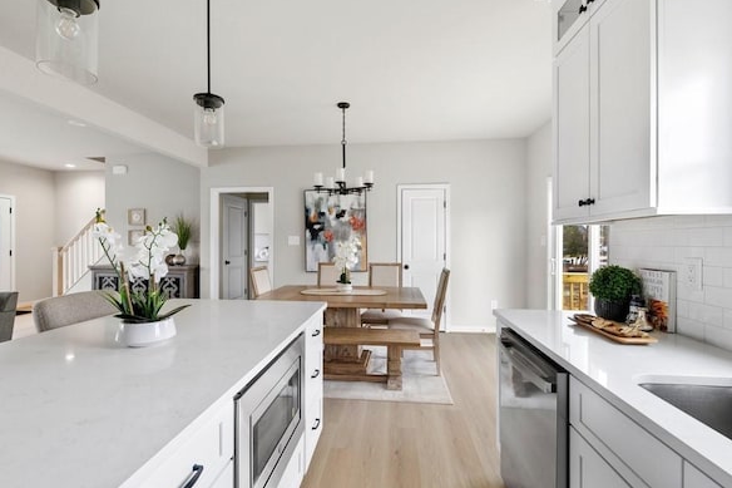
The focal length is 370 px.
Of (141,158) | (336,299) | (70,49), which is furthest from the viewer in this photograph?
(141,158)

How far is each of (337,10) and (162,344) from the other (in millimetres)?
2068

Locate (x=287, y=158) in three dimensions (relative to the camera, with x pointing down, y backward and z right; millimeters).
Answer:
(-1230, -5279, -1132)

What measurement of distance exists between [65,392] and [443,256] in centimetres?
457

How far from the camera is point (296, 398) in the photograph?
5.22 feet

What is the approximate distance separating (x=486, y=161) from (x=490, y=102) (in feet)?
4.61

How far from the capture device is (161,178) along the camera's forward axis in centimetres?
570

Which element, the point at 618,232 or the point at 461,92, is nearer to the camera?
the point at 618,232

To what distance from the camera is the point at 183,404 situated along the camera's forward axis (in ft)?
2.60

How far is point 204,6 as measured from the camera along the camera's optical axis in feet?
7.11

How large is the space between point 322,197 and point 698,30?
4297 millimetres

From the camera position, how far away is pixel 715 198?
1.24m

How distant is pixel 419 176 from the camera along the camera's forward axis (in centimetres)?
510

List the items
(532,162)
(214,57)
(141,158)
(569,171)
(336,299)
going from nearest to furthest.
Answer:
1. (569,171)
2. (214,57)
3. (336,299)
4. (532,162)
5. (141,158)

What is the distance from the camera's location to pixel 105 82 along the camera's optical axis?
3151 mm

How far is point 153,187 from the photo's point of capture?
18.7 ft

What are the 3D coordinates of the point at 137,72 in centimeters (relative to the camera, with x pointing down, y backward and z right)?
(-140, -297, -187)

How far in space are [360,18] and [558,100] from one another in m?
1.28

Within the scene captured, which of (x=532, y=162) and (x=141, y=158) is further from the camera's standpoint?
(x=141, y=158)

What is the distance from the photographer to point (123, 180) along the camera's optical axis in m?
5.71

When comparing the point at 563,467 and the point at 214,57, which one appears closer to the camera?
the point at 563,467

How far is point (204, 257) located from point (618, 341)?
5240 millimetres

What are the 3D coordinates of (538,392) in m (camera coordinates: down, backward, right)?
(0.54, -1.35, 0.63)
